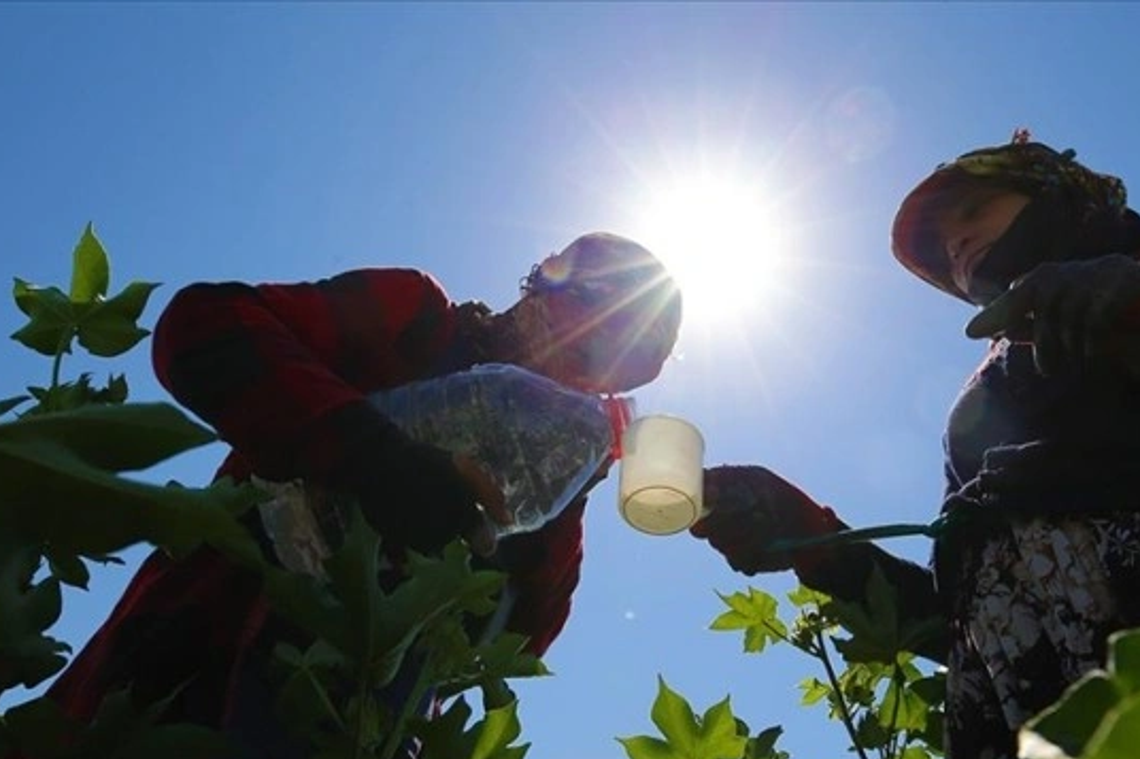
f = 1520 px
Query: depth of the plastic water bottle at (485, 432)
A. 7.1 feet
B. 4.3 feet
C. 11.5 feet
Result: B
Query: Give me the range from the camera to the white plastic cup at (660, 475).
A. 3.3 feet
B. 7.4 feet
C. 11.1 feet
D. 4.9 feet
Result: D
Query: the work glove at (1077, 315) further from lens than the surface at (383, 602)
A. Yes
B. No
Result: A
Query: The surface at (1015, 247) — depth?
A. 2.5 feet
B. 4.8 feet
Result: B
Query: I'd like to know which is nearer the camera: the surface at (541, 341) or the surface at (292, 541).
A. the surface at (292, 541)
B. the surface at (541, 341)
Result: A
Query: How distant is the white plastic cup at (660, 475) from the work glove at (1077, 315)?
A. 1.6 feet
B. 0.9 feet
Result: A
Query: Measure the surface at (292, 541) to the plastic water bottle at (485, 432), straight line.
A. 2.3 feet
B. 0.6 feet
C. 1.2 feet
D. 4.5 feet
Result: B
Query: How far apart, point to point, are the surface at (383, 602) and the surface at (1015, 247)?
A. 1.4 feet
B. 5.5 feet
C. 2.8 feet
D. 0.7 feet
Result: C
